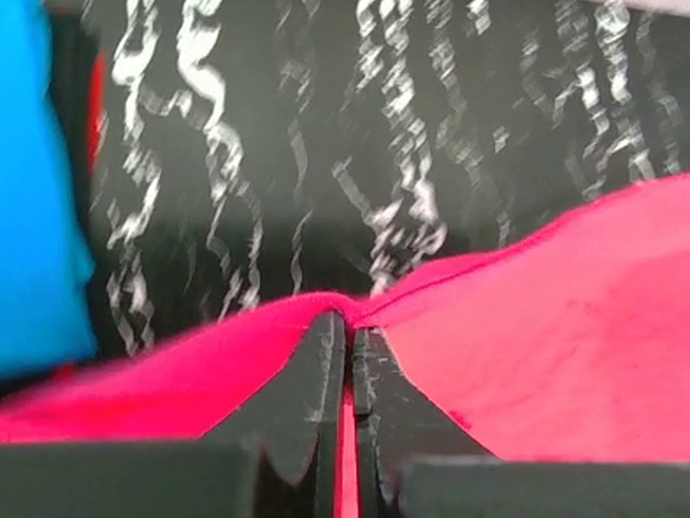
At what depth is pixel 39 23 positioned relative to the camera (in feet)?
1.108

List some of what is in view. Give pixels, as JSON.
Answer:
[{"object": "pink t-shirt", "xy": [639, 334]}]

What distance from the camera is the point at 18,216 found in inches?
12.62

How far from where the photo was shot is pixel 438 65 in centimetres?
49.6

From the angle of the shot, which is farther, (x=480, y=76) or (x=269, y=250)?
(x=480, y=76)

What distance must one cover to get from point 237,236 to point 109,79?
0.393 ft

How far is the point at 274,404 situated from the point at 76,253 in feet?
0.888

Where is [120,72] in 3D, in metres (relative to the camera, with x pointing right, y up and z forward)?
(-0.135, 0.112, 0.412)

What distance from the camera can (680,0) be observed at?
22.96 inches

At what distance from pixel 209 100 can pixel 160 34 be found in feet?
0.167

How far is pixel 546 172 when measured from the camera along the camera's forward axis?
515 mm

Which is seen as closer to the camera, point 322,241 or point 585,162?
point 322,241

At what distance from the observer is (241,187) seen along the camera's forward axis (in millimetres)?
426

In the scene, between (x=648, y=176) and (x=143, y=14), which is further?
(x=648, y=176)

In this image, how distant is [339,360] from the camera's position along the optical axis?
0.387 feet

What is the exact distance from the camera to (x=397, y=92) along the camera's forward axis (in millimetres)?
480

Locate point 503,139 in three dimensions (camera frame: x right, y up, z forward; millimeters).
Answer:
(118, 89, 506)

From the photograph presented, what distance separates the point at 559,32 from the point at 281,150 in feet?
0.864
